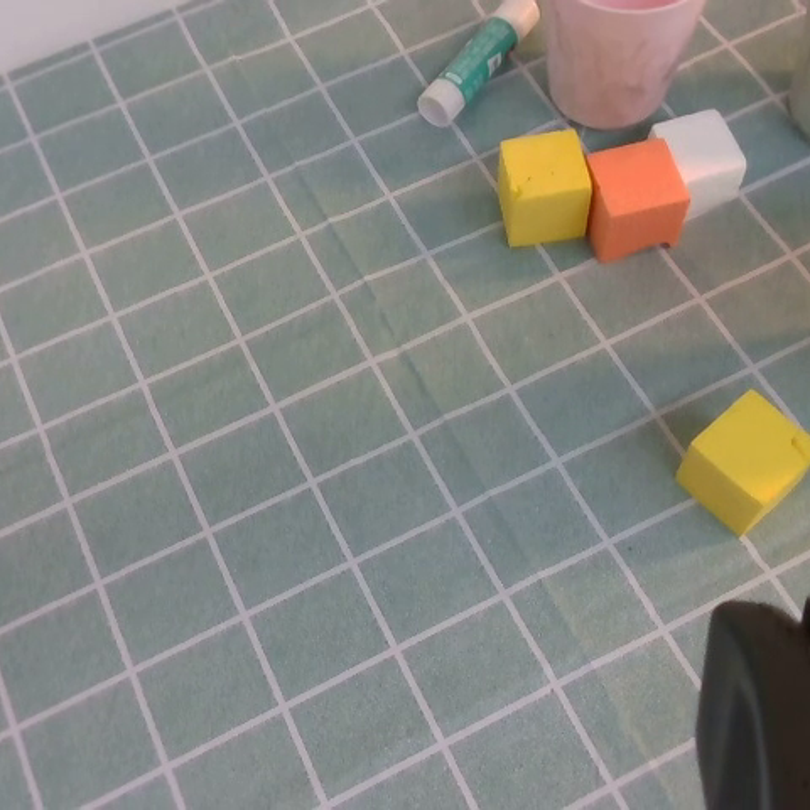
1. Estimate the camera's range to the cube at x=707, y=156.
[A] 76 cm
[B] 45 cm
B
2. Width of the yellow block at x=746, y=463 please.
[A] 2 cm
[B] 3 cm
[C] 5 cm
C
3. The tube at x=471, y=68 and the yellow block at x=746, y=463: which of them is farther from the lens?
[A] the yellow block
[B] the tube
B
4. open gripper how much for the orange block at x=640, y=206? Give it in centimetres. Round it.
4 cm
5. distance from the cube at x=707, y=156 to the yellow block at x=746, y=463?
[A] 15 cm
[B] 10 cm
[C] 6 cm
A
6. Taking depth into account, what's the distance between the tube at x=471, y=68 and the orange block at x=640, y=206?
[A] 6 cm
[B] 44 cm
[C] 12 cm
[D] 23 cm
C
